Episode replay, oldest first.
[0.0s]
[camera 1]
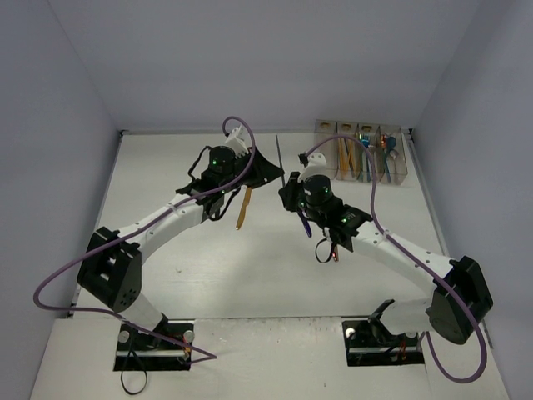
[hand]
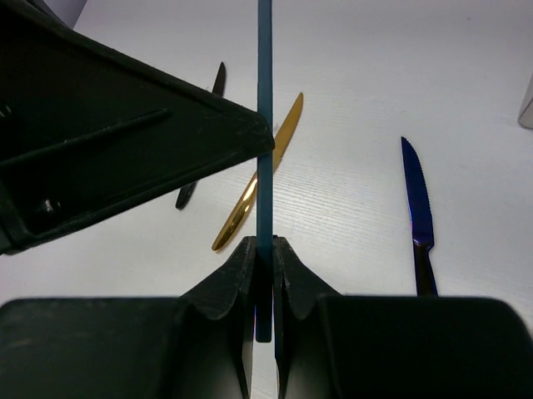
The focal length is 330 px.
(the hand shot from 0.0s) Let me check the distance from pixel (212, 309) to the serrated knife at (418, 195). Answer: My estimate is 300 mm.
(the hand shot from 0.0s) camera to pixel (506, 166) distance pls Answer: It's roughly 303 mm from the lens.
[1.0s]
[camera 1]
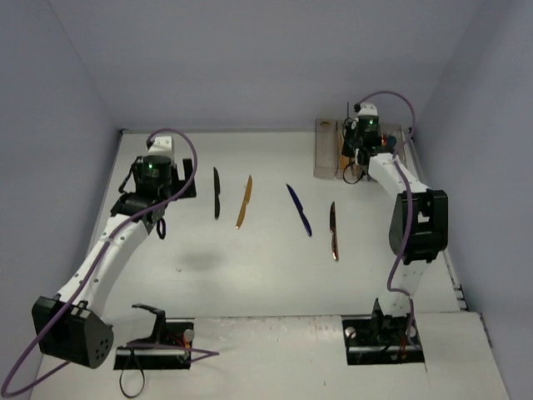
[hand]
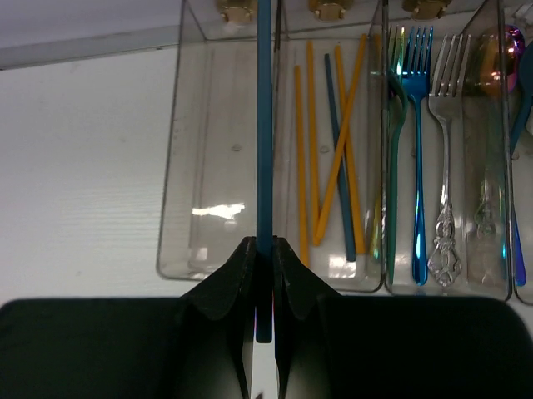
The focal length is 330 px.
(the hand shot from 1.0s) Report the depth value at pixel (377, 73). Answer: Approximately 288 mm.
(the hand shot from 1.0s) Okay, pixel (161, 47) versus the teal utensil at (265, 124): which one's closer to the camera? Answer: The teal utensil at (265, 124) is the nearer one.
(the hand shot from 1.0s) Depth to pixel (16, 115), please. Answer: Estimated at 334 mm.
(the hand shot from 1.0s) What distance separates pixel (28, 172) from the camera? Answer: Looks like 323 mm.
